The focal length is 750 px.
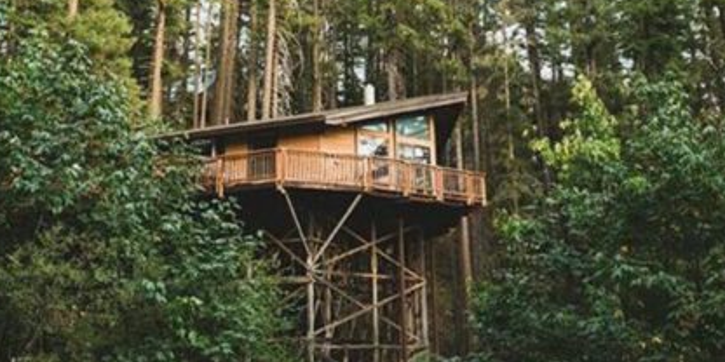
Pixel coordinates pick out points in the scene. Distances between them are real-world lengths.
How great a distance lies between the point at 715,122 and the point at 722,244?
172 cm

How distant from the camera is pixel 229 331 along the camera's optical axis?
971 centimetres

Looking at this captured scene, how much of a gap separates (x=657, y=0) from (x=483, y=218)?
1212 centimetres

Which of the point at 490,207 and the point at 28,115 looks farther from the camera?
the point at 490,207

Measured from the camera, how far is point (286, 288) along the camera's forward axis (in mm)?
19210

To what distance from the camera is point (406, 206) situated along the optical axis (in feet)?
62.4

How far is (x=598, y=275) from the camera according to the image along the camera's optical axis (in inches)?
298

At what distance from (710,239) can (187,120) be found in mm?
25616

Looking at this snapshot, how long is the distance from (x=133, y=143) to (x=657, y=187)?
7214 millimetres

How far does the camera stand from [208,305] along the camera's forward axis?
32.4ft

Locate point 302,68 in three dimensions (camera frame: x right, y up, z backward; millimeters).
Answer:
(-2172, 4092, -27329)

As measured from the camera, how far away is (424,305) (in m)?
19.6

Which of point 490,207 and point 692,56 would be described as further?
point 490,207

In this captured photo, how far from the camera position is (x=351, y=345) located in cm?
1774

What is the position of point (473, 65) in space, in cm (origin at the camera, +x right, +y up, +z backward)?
(359, 376, -2417)

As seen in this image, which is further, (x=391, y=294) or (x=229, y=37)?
(x=229, y=37)

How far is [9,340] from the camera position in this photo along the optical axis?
32.6ft

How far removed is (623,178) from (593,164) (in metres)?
1.44

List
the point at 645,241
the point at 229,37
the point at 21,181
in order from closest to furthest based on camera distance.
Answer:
the point at 645,241
the point at 21,181
the point at 229,37

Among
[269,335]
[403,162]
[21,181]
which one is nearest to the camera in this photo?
[21,181]

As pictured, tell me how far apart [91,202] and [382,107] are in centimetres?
1005

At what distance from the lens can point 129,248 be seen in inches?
395

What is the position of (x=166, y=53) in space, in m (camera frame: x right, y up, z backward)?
(-7.49, 4.92, -28.96)
